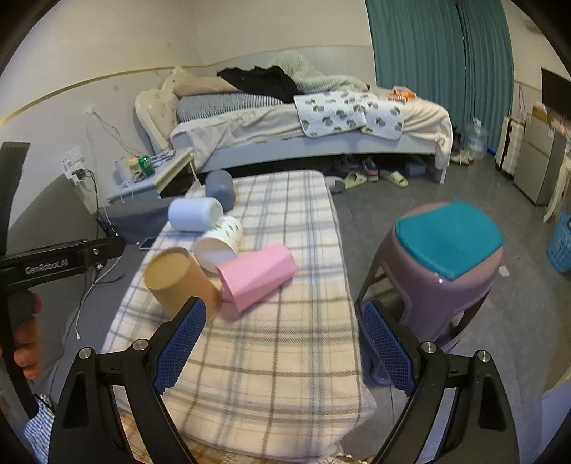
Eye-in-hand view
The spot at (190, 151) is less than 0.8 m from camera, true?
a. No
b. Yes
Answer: a
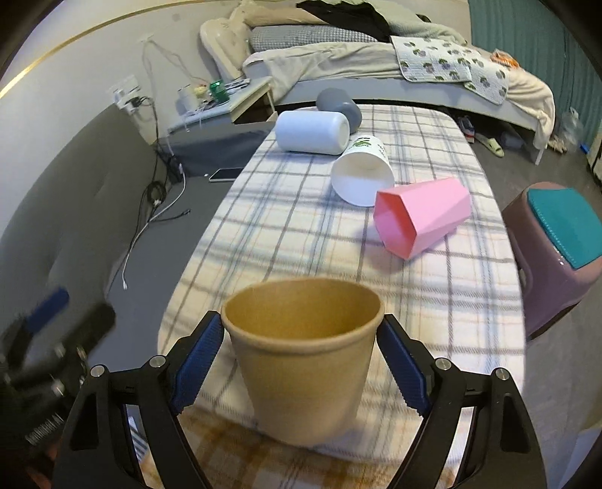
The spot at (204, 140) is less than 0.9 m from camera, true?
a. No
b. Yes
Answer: b
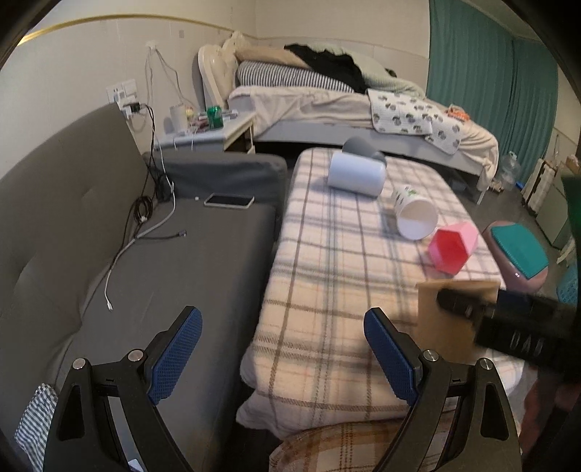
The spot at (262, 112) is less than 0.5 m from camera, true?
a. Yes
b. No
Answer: b
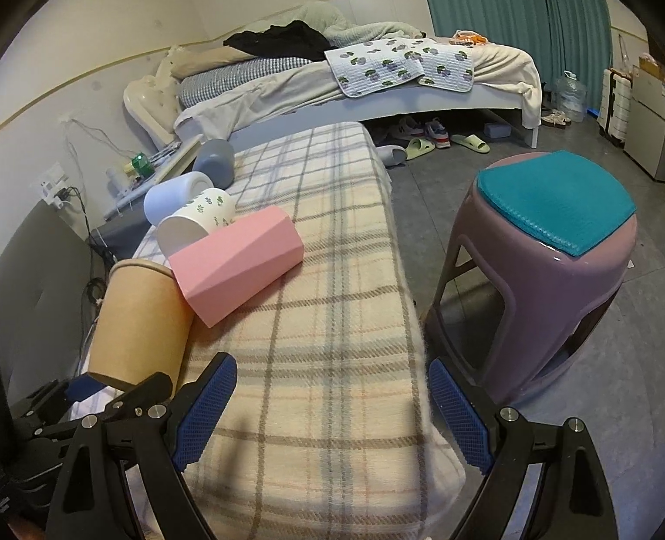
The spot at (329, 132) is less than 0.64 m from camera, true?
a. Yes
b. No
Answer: a
